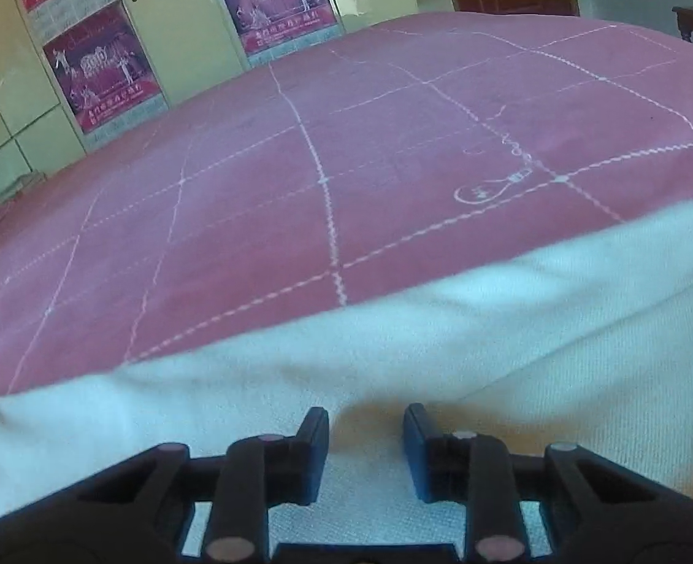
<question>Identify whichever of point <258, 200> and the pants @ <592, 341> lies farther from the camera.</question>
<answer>Between point <258, 200> and the pants @ <592, 341>, the one lying at greater depth is point <258, 200>.</answer>
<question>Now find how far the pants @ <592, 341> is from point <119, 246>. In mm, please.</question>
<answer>The real-world distance between point <119, 246> and the pants @ <592, 341> is approximately 421 millimeters.</answer>
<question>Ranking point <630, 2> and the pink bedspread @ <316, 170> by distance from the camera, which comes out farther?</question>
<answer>Seen from the camera, of point <630, 2> and the pink bedspread @ <316, 170> the further one is point <630, 2>.</answer>
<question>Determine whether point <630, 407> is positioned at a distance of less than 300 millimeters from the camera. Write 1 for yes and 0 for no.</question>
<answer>1</answer>
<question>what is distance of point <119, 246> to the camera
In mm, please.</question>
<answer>From where the picture was taken, point <119, 246> is about 419 millimeters away.</answer>
